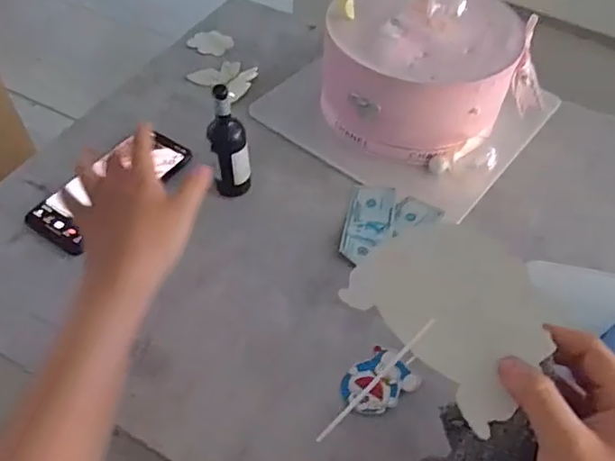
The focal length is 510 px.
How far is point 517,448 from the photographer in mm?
250

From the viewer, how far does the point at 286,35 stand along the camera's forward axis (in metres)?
0.686

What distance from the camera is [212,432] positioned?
37.4 cm

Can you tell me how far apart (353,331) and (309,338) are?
36 mm

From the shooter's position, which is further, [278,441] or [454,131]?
[454,131]

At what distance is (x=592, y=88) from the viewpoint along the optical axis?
2.837ft

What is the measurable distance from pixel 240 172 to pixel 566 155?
339 mm

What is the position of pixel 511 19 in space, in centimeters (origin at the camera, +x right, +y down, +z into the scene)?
(20.7, -21.4, 52.0)

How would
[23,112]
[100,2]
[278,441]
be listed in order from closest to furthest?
1. [278,441]
2. [23,112]
3. [100,2]

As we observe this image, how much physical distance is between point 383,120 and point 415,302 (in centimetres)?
24.8

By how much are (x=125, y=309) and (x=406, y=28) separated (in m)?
0.379

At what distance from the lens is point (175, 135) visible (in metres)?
0.587

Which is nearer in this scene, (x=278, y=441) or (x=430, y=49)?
(x=278, y=441)

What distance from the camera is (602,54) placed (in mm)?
838

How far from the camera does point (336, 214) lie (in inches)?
19.53

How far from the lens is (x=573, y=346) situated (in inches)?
10.05

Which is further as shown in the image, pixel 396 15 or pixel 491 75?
pixel 396 15

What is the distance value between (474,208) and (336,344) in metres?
0.199

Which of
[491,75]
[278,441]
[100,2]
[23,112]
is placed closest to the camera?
[278,441]

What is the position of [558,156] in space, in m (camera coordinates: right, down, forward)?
(0.263, -0.078, 0.538)

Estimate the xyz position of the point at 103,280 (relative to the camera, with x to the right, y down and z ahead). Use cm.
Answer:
(-12.6, 3.1, 31.7)

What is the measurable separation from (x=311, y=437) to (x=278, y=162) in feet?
0.903

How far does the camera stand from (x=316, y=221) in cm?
49.1
